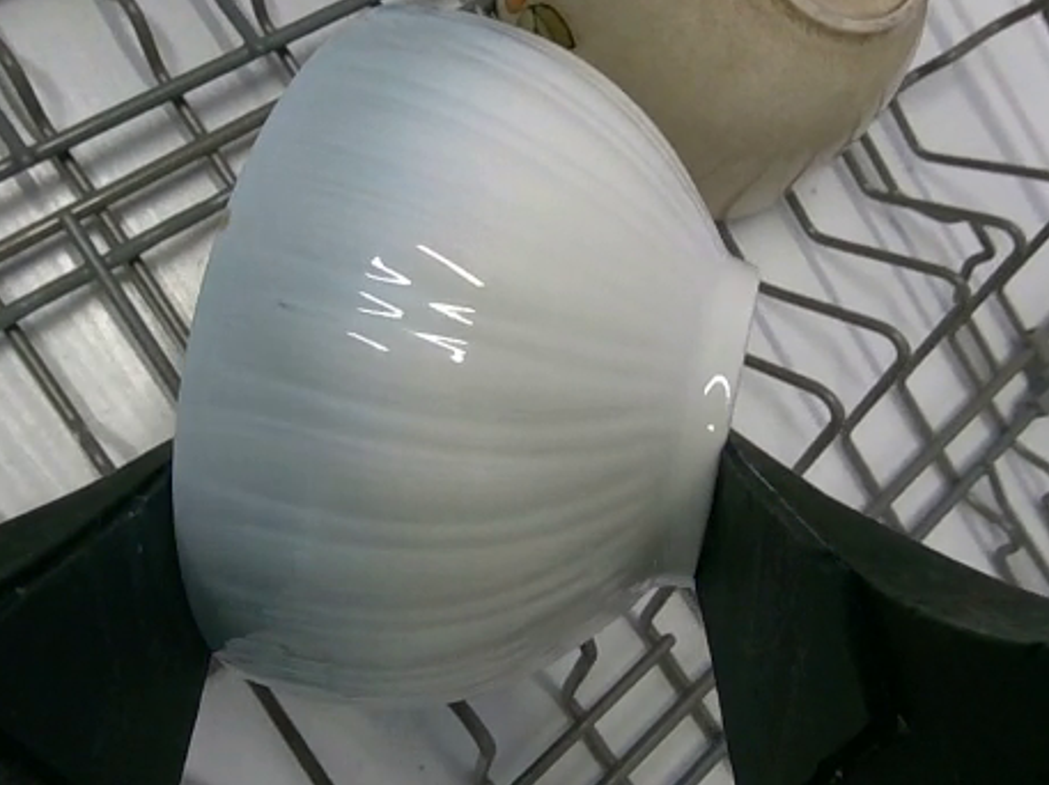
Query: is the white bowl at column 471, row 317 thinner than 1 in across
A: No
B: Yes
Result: A: No
